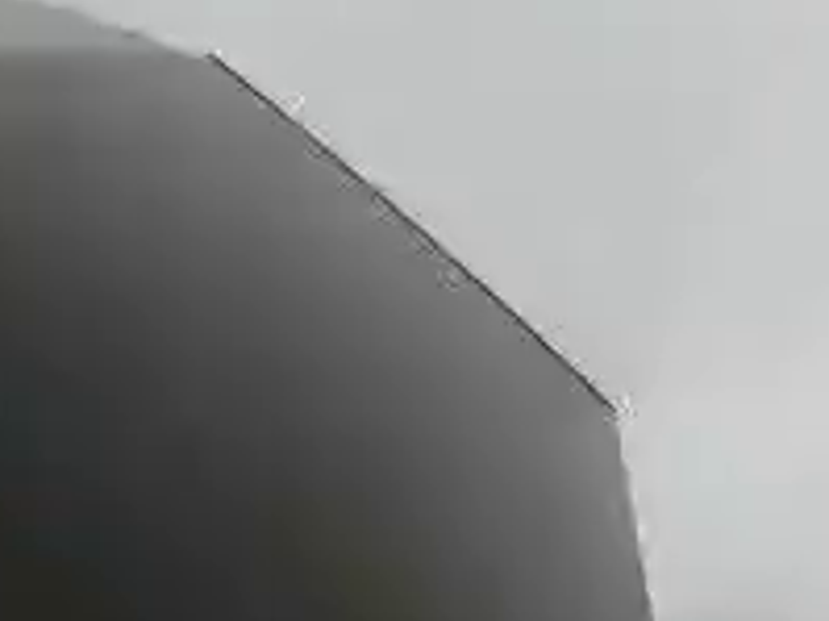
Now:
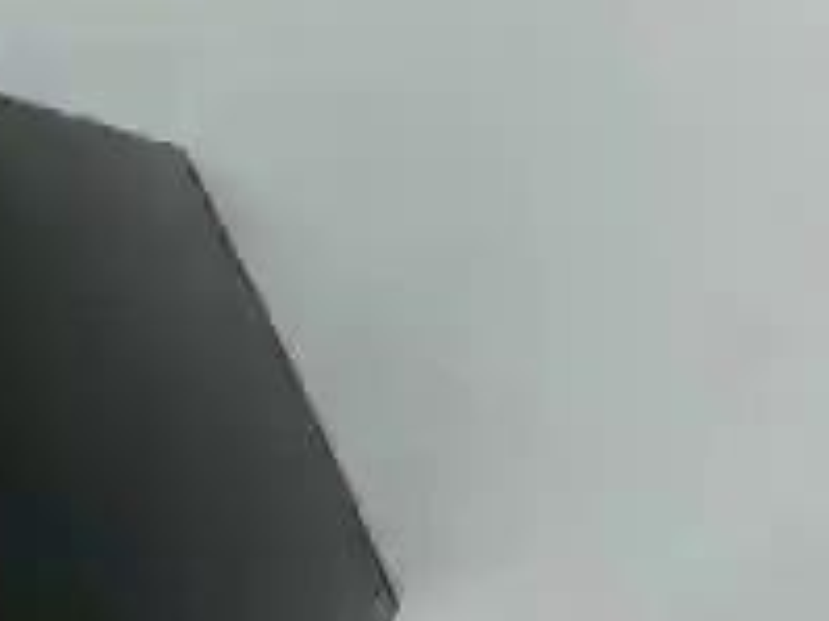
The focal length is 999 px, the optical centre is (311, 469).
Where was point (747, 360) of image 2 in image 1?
[808, 294]
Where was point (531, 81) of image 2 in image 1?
out of view
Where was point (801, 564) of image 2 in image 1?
out of view
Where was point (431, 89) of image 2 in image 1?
out of view
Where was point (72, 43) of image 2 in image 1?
out of view
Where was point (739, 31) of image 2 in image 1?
out of view
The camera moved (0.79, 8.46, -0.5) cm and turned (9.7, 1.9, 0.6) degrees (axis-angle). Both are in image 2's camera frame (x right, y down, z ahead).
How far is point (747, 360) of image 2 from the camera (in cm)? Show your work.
Match in image 1: (808, 294)
Lens distortion: small
With the camera's turn undone = (808, 294) rotated by (-9.7, -1.9, -0.6) degrees = (759, 461)
Shift in y = 461 − 360 = 101 px
Pixels from centre = 461 − 469 = -8 px
Depth = (focal length × move down − pixels from centre × move ahead) ÷ shift = (999 × 8.46 − (-8) × (-0.5)) ÷ 101 = (8451.54 − 4) ÷ 101 = 8447.54 ÷ 101 = 83.6 cm
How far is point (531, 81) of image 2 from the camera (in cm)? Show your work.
Match in image 1: out of view, so can't triangulate
Depth by eye ≈ 83.4 cm
